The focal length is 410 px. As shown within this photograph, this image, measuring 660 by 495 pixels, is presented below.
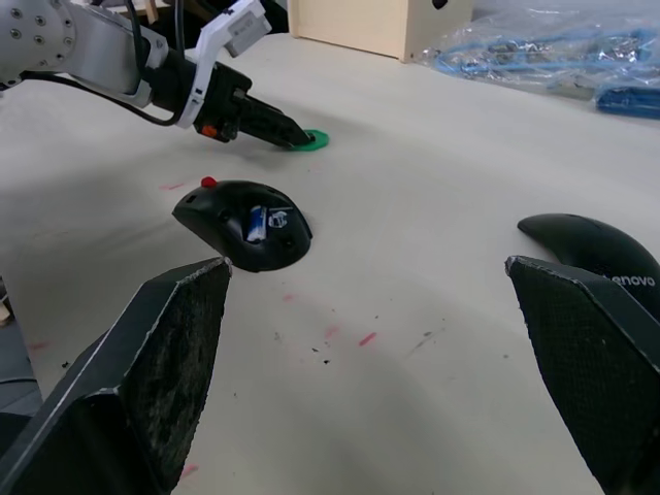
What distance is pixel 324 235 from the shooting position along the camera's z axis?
0.924ft

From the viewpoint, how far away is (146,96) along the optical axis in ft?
1.040

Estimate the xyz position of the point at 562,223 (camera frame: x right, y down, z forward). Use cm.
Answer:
(14.8, -1.1, 25.6)

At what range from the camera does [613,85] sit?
47.4 cm

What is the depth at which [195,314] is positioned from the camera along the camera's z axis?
0.258 ft

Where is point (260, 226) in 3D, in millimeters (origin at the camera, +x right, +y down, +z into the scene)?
(-45, -9, 258)

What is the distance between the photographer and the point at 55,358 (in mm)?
202

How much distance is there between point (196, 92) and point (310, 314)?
207mm

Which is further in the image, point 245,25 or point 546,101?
point 546,101

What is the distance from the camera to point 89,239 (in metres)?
0.286

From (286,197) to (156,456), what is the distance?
229 millimetres

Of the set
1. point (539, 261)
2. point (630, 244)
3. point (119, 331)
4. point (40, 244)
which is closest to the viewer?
point (119, 331)

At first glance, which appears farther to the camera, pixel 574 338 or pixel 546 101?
pixel 546 101

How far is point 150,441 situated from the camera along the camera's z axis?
0.199 feet

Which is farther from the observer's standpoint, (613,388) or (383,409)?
(383,409)

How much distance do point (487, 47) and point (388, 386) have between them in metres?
0.579

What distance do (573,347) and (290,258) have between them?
0.195 meters

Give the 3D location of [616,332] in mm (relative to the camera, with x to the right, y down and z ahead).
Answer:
(45, 15, 63)

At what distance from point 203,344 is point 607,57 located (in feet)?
2.045

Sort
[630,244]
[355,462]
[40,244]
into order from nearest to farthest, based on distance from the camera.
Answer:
[355,462], [630,244], [40,244]

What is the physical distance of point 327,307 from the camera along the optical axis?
22.4 centimetres

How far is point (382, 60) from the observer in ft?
2.269

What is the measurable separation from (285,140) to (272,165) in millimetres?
30
